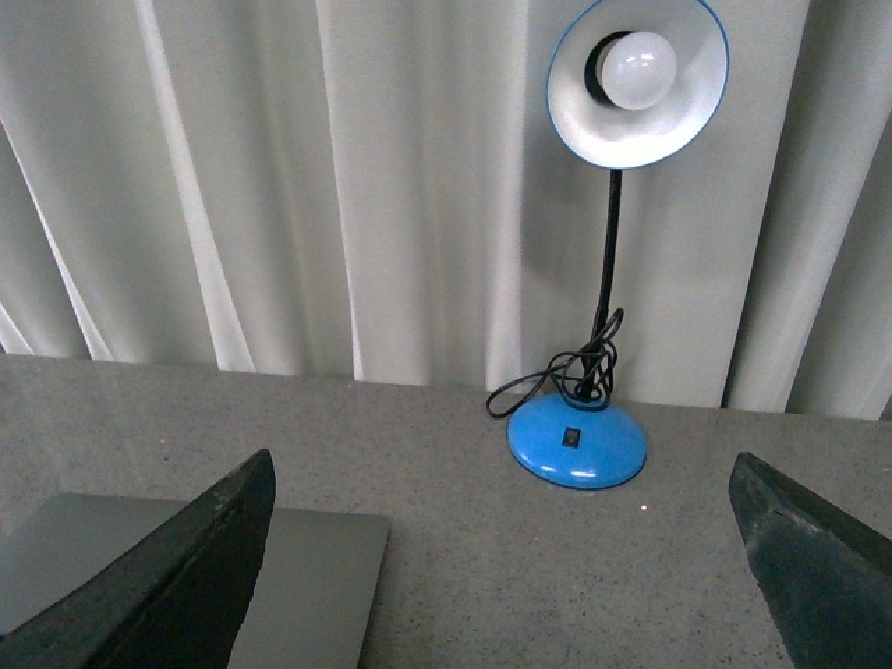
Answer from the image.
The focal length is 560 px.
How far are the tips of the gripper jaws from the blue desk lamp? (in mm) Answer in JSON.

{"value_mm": 351}

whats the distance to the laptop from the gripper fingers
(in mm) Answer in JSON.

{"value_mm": 353}

